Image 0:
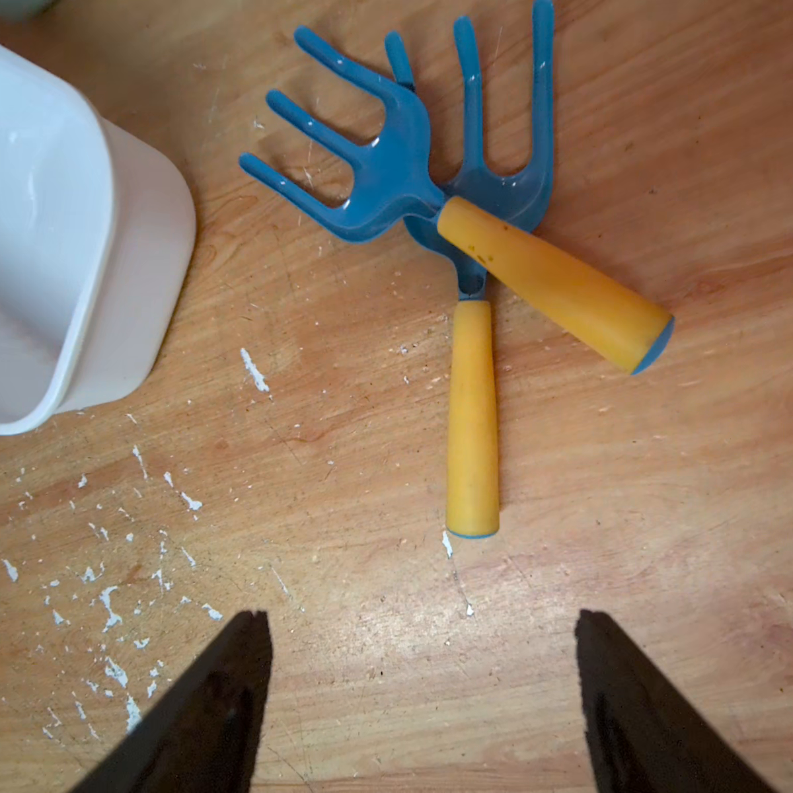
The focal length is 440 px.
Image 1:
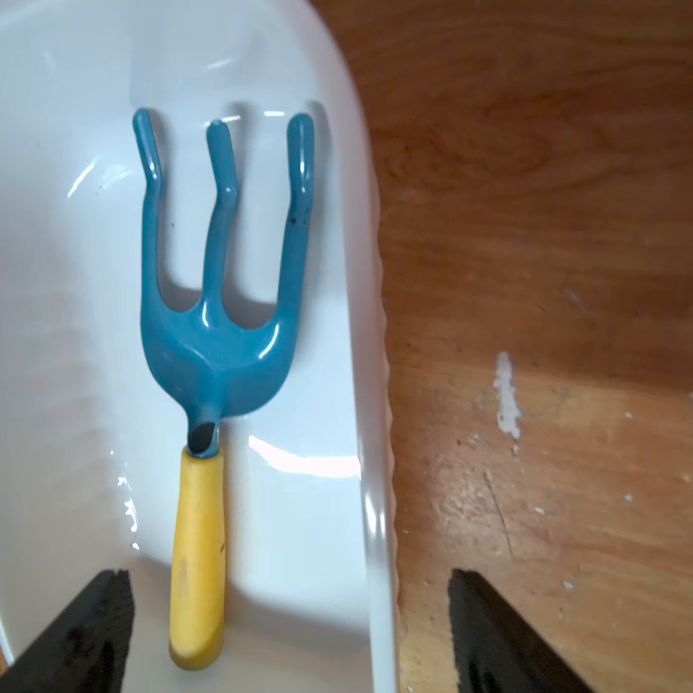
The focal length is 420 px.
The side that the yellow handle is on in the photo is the left.
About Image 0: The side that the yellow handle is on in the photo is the right.
